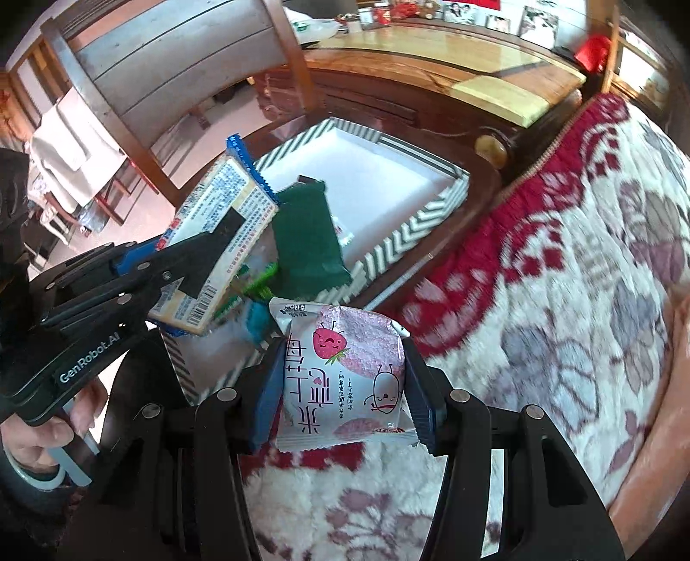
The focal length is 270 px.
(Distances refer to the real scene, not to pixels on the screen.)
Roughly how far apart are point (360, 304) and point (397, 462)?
0.136 metres

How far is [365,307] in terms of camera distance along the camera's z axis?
227 mm

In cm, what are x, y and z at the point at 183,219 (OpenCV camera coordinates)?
(-9.0, -3.6, 12.8)

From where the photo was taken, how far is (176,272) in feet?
0.384

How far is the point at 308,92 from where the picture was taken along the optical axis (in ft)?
1.328

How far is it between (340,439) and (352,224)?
0.211m

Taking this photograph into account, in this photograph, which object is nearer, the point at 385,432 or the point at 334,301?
the point at 385,432

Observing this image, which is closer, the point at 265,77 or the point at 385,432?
the point at 385,432

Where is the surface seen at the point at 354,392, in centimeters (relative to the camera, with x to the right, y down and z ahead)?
(0.5, 4.4, 10.0)

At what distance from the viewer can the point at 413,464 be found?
6.43 inches

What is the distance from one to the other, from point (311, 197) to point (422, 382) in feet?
0.569

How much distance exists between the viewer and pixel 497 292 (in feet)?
0.703

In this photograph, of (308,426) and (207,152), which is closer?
(308,426)

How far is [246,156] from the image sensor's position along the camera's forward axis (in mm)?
143

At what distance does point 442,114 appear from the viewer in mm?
480

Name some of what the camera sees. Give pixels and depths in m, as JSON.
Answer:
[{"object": "blanket", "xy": [560, 302], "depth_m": 0.190}, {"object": "strawberry snack packet", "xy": [345, 375], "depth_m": 0.102}]

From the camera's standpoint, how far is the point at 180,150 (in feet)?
4.891

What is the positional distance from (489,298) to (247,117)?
6.101 feet
